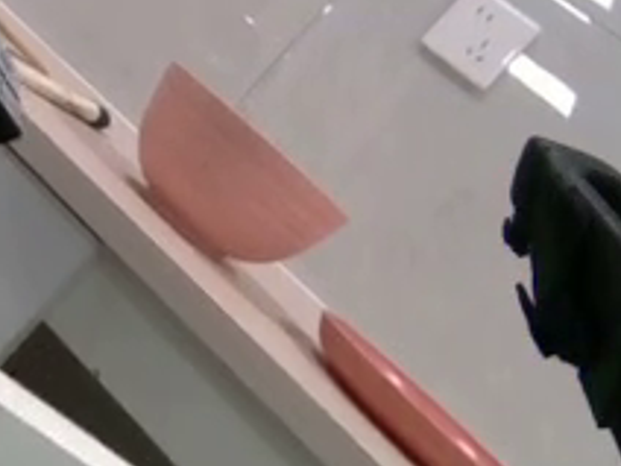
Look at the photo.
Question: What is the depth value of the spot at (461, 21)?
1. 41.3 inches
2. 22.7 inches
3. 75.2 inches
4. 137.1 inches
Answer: 1. 41.3 inches

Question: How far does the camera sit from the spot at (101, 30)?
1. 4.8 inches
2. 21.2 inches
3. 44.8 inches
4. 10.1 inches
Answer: 3. 44.8 inches

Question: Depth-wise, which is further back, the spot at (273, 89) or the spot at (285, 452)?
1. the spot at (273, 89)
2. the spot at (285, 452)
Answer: 1. the spot at (273, 89)

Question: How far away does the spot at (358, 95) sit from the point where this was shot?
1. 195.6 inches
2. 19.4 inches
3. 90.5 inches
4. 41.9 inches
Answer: 4. 41.9 inches

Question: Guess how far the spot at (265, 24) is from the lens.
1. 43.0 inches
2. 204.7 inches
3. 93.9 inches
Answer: 1. 43.0 inches

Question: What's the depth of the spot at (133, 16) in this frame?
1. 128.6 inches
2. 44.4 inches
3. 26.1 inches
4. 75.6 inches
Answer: 2. 44.4 inches

